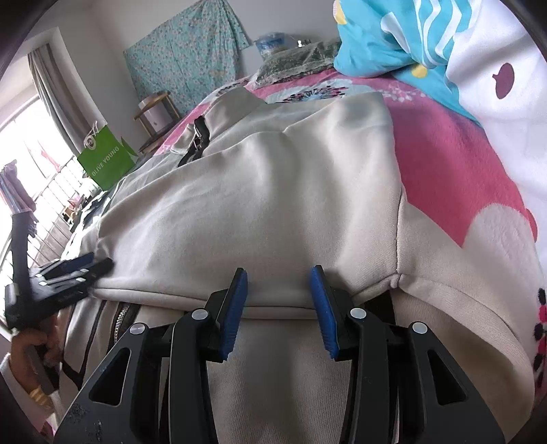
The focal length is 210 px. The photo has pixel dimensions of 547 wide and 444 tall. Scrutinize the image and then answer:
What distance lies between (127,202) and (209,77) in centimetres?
200.7

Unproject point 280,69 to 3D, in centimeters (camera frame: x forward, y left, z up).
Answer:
(44.7, -0.7, 40.7)

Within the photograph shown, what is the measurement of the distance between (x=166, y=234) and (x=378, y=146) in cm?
17.3

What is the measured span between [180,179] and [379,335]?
0.734 ft

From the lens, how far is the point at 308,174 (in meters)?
0.15

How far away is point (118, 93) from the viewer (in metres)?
1.45

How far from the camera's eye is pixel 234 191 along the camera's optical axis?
6.50 inches

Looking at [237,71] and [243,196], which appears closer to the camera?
[243,196]

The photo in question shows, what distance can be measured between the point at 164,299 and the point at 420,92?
15.38 inches

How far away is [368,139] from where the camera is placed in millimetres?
134

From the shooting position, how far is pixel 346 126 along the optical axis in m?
0.16

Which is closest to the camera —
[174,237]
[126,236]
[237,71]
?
[174,237]

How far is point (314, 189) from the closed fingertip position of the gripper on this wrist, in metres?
0.07

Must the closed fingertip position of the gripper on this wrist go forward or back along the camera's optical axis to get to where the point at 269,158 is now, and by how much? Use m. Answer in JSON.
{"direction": "forward", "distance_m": 0.043}

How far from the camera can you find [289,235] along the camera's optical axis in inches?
4.99

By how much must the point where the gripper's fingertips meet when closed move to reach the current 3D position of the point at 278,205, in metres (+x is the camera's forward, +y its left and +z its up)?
(0.012, 0.001, 0.049)

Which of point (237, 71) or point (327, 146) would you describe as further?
point (237, 71)

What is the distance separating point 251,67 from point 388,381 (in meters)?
2.08

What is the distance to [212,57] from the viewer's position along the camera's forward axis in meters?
1.44

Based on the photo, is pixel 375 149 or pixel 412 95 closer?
pixel 375 149

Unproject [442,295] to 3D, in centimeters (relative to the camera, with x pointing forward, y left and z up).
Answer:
(7.0, -7.4, -3.2)

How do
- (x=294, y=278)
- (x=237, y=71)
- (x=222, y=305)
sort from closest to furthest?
(x=222, y=305), (x=294, y=278), (x=237, y=71)

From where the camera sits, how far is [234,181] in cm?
17.4

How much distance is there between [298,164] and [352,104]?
0.300 ft

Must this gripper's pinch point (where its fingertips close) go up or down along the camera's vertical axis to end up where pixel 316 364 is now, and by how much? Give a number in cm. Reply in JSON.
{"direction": "down", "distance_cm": 2.8}

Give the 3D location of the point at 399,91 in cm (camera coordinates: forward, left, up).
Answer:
(23.9, -18.7, 20.4)

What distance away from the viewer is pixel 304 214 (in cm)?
13.2
